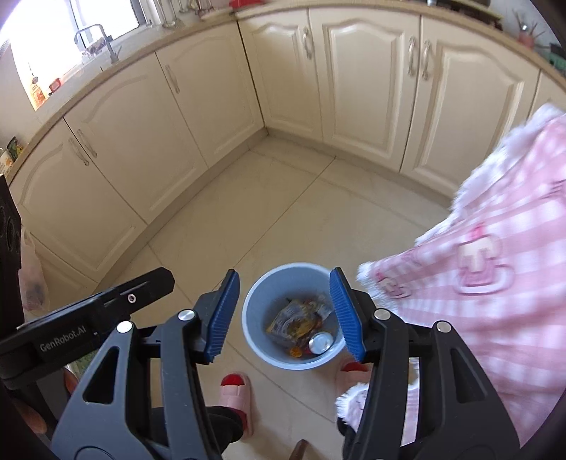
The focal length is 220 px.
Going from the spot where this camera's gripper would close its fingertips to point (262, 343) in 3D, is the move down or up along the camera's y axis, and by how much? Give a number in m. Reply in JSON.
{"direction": "down", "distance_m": 0.258}

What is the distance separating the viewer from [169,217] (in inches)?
40.30

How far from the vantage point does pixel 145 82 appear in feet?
1.97

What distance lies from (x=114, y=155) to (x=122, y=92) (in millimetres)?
254

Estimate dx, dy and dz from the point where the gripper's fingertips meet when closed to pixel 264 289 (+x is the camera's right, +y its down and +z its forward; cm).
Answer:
(-4.9, 13.6, 38.4)

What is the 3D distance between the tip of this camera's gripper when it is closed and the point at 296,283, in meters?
0.45

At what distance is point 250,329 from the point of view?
0.44 m

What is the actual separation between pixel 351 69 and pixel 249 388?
1158 mm

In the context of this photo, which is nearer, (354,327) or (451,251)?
(354,327)

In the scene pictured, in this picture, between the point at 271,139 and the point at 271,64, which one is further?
the point at 271,139

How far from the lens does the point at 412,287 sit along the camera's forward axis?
0.657 feet

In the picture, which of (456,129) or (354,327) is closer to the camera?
(354,327)

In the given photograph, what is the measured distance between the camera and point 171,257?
897 millimetres

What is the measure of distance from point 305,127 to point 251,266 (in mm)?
727

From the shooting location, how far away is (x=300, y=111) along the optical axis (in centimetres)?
98.6

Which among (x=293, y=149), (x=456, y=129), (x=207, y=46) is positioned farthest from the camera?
(x=293, y=149)

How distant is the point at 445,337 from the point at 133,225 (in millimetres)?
1119

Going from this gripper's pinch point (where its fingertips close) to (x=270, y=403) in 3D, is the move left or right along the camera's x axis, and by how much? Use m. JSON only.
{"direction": "left", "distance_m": 0.045}

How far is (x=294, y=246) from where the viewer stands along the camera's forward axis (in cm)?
83.0

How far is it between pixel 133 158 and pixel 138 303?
89.0 centimetres

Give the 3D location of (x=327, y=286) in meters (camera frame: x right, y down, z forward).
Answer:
(0.105, 0.169, 0.516)

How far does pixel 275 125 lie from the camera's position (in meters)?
1.19

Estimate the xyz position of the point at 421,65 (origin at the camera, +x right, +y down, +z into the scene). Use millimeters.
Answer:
(431, -482, 456)

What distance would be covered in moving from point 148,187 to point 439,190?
128.0cm

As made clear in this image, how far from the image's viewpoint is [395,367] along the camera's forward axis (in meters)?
0.04

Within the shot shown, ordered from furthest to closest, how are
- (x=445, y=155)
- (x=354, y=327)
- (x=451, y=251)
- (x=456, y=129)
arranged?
(x=445, y=155)
(x=456, y=129)
(x=451, y=251)
(x=354, y=327)

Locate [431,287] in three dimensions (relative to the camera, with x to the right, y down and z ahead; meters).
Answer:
(0.137, 0.064, 0.162)
